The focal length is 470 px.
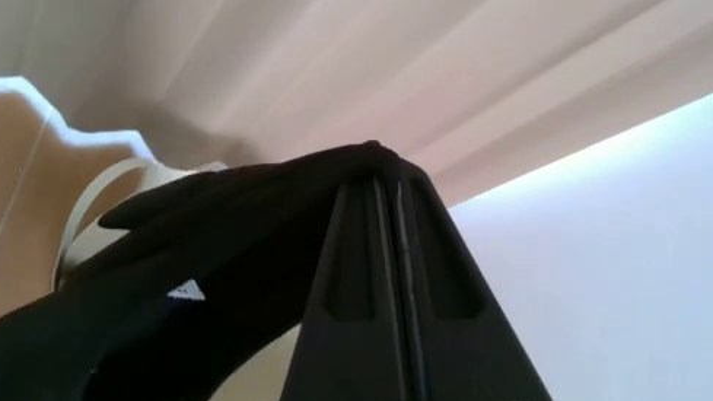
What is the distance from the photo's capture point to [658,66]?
2.073ft

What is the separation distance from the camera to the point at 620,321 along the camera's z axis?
0.674 m

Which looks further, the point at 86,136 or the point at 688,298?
the point at 86,136

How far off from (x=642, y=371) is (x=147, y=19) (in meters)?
0.869

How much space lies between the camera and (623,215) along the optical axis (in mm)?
707

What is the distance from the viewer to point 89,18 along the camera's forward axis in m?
0.728

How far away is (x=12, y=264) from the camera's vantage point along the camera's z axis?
703 mm

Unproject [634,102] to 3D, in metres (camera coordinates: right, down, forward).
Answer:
(0.407, -0.143, 0.691)

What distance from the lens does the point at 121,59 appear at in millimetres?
793

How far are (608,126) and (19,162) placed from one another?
94.5cm

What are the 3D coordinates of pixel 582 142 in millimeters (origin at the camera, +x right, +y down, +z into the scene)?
(371, -96, 778)

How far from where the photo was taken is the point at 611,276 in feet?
2.285

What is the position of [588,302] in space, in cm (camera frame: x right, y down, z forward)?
(34.7, 15.2, 71.3)

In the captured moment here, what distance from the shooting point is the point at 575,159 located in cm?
77.6

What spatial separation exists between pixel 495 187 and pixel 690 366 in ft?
1.388

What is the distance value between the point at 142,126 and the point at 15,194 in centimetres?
26.6

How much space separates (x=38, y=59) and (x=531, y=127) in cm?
84.4

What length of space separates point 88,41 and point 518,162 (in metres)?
0.767

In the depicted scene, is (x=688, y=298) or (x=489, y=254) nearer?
(x=688, y=298)

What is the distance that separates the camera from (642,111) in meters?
0.700
